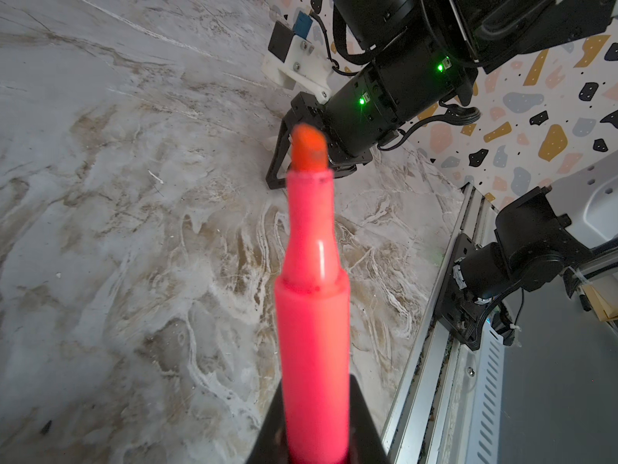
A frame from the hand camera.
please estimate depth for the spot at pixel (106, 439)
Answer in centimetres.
~15.8 cm
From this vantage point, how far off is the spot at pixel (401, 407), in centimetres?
~24.4 cm
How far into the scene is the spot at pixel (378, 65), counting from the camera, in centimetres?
~21.0 cm
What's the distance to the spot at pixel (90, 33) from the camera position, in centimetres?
~33.1 cm
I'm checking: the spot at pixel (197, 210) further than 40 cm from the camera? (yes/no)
no
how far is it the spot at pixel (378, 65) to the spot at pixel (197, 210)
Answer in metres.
~0.202 m
